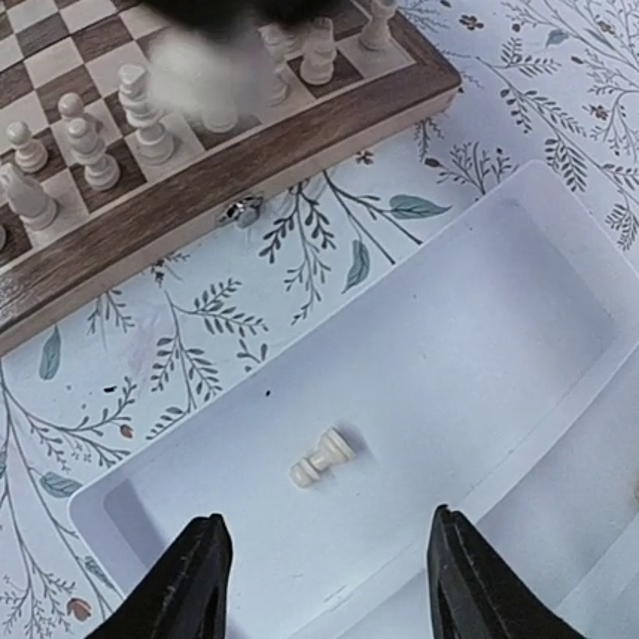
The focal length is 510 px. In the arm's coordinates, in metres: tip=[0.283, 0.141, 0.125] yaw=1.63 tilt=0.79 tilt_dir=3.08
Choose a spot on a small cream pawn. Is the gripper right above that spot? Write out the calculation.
Small cream pawn: at (332, 452)
Going straight down, the gripper lands at: (295, 492)
Error right in the picture ≈ 0.016 m
Error up in the picture ≈ 0.018 m
Picture right, in the arm's axes = (cos(yaw), sin(yaw)) = (cos(1.63), sin(1.63)) = (-0.059, 0.998)
Picture up, in the arm's axes = (-sin(yaw), cos(yaw)) = (-0.998, -0.059)
Move = error right × picture right + error up × picture up = 0.016 × (-0.059, 0.998) + 0.018 × (-0.998, -0.059) = (-0.019, 0.015) m
New position = tip + move = (0.283, 0.141) + (-0.019, 0.015) = (0.264, 0.156) m
Length of the move = √((-0.019)² + 0.015²) = 0.024 m
Lined up (within 0.02 m)? 0.024 ≥ 0.02, so no
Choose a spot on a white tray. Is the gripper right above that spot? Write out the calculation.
White tray: at (511, 379)
Going straight down, the gripper lands at: (295, 492)
Error right in the picture ≈ 0.104 m
Error up in the picture ≈ 0.047 m
Picture right, in the arm's axes = (cos(yaw), sin(yaw)) = (cos(1.63), sin(1.63)) = (-0.059, 0.998)
Picture up, in the arm's axes = (-sin(yaw), cos(yaw)) = (-0.998, -0.059)
Move = error right × picture right + error up × picture up = 0.104 × (-0.059, 0.998) + 0.047 × (-0.998, -0.059) = (-0.053, 0.101) m
New position = tip + move = (0.283, 0.141) + (-0.053, 0.101) = (0.230, 0.242) m
Length of the move = √((-0.053)² + 0.101²) = 0.114 m
Lined up (within 0.02 m)? 0.114 ≥ 0.02, so no
